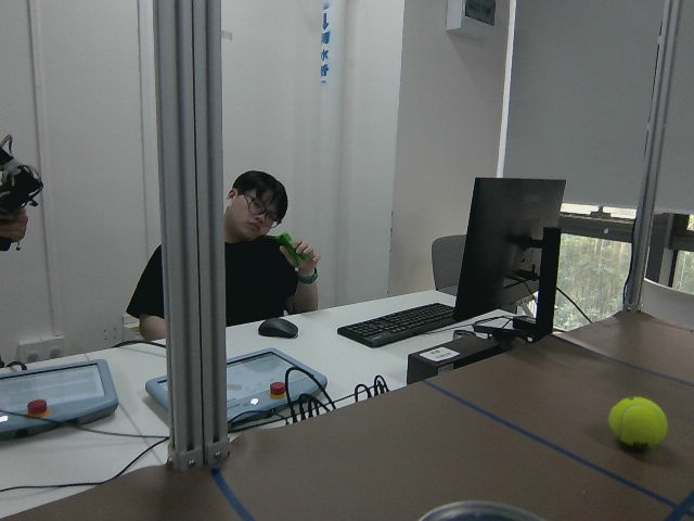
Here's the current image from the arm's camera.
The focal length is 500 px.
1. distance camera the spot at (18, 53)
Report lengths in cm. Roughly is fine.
It's about 200 cm away.
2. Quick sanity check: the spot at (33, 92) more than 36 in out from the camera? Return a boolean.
True
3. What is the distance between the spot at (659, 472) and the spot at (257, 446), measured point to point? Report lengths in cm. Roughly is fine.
I'd say 51 cm.
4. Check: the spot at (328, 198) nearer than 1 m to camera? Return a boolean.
False
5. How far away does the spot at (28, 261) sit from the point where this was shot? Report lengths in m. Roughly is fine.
Around 2.12 m.
